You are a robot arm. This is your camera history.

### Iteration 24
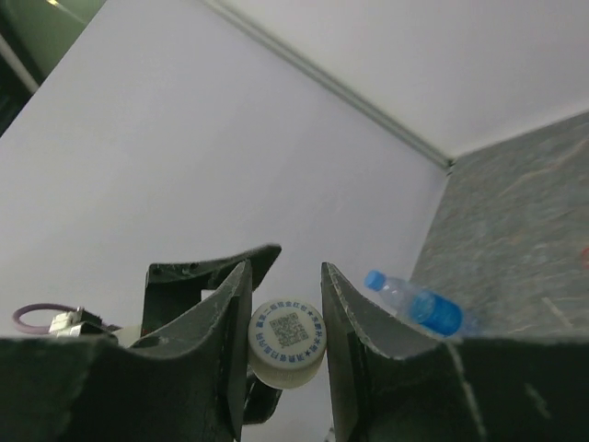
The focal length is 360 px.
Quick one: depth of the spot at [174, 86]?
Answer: 82.6 centimeters
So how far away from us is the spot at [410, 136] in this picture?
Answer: 98.8 centimeters

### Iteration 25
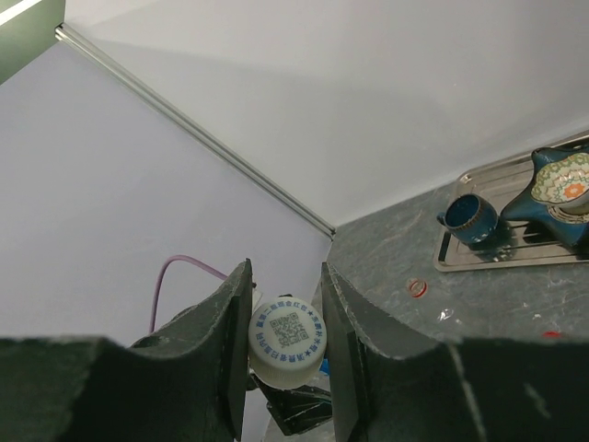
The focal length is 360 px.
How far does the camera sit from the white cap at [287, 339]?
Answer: 11.0 centimeters

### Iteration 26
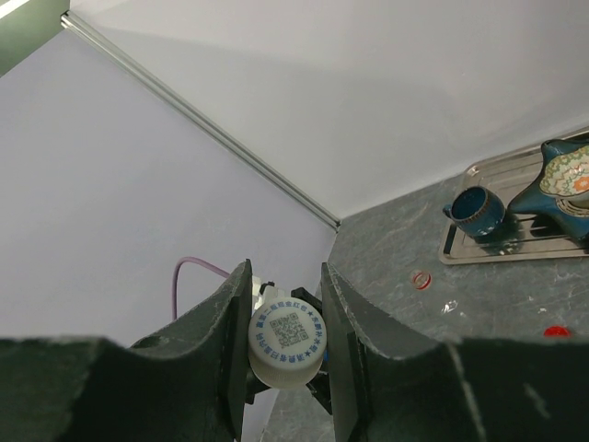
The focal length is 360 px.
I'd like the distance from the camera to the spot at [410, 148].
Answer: 85.4 centimeters
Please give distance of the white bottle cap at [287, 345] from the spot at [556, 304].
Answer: 54.2 centimeters
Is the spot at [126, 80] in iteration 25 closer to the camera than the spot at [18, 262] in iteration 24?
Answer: no
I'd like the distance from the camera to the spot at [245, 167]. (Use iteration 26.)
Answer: 109.8 centimeters
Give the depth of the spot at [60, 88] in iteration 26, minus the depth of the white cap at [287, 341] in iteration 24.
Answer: 75.1 centimeters
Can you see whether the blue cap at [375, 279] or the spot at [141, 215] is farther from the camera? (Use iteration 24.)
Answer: the spot at [141, 215]
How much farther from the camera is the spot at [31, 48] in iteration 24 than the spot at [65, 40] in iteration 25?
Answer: 91.2 centimeters
